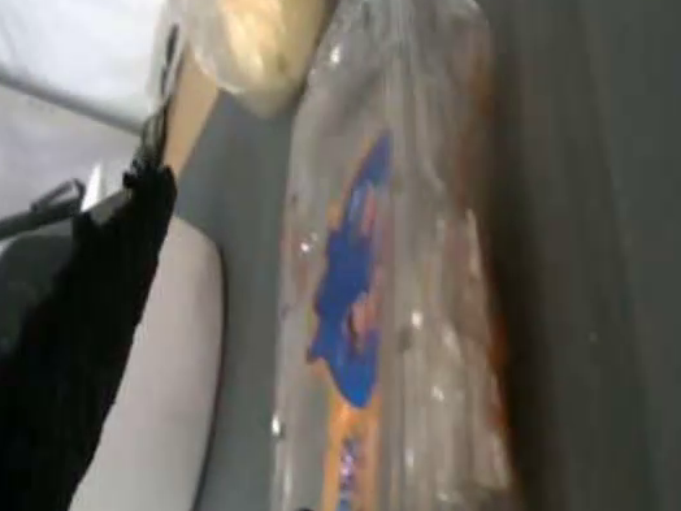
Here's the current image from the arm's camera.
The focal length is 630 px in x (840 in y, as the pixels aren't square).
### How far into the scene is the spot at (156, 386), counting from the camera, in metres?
0.38

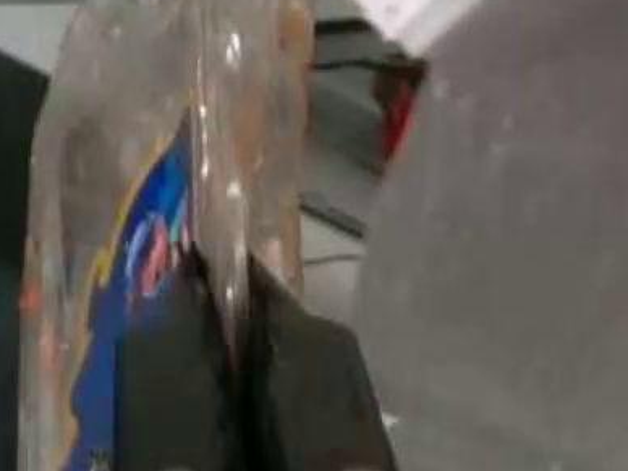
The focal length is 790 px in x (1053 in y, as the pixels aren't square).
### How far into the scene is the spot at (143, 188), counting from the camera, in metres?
0.15

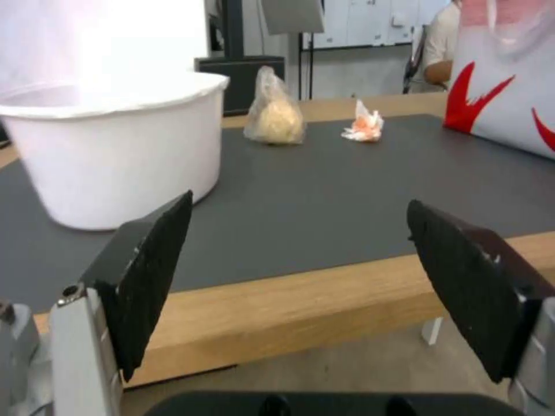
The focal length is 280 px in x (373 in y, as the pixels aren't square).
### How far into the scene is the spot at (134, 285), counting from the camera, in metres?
0.08

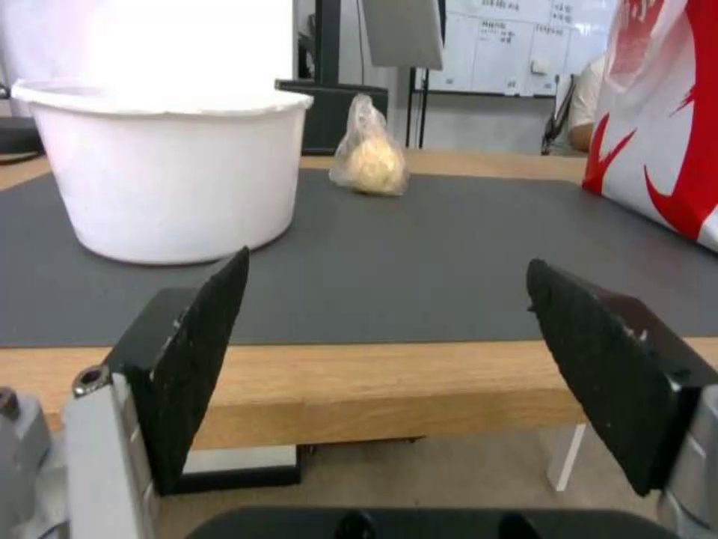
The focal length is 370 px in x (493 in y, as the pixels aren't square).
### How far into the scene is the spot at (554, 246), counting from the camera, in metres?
0.36

